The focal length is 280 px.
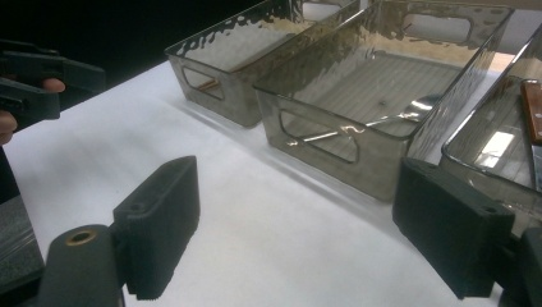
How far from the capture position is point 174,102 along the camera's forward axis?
421mm

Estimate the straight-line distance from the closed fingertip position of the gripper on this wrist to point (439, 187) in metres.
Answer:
0.053

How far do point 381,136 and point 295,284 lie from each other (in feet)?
0.406

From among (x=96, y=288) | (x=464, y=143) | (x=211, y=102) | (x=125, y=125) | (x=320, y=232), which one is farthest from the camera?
(x=125, y=125)

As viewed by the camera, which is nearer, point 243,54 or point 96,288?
point 96,288

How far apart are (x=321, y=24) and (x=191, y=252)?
12.42 inches

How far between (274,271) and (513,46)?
0.423m

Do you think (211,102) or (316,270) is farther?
(211,102)

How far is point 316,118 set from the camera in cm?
23.3

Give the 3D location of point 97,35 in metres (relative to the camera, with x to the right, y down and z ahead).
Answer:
(-0.329, -0.225, 0.525)

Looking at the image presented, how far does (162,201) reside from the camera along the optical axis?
0.226 feet

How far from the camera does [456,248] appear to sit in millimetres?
70

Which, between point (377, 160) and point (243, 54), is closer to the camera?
point (377, 160)

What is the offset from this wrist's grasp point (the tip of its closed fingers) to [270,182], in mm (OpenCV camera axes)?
(-9, 22, 166)

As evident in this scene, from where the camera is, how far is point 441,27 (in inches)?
14.01

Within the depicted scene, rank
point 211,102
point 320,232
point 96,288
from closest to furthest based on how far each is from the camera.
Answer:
point 96,288 → point 320,232 → point 211,102

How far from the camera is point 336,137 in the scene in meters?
0.307

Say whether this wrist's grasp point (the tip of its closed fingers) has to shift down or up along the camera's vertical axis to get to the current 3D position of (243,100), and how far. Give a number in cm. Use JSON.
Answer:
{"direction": "up", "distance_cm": 6.7}

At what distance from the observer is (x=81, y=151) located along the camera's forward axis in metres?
0.368

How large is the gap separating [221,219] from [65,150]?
0.889 ft

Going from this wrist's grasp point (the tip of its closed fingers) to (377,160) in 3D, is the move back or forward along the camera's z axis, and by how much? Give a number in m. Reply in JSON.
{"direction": "forward", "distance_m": 0.098}

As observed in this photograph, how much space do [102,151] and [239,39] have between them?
0.272 meters

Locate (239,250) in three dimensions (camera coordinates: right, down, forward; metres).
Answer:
(-0.026, 0.080, 0.231)

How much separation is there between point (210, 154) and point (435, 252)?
0.274 metres

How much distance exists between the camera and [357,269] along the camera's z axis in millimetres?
205

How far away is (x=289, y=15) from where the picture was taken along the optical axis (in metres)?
0.521

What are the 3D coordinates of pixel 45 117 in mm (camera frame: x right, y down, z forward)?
(-176, -28, 216)
